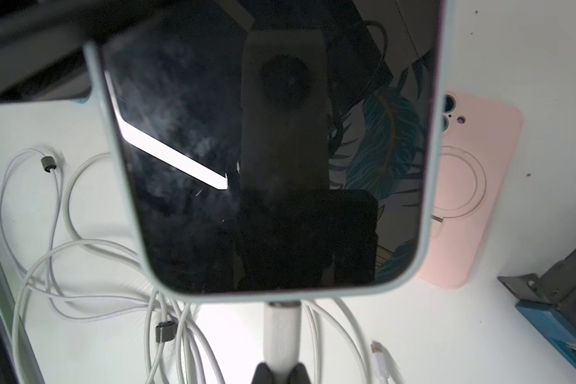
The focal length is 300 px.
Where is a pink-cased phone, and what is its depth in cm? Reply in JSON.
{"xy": [485, 124], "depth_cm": 25.5}
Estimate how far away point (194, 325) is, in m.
0.28
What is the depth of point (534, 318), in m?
0.21
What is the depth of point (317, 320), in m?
0.26
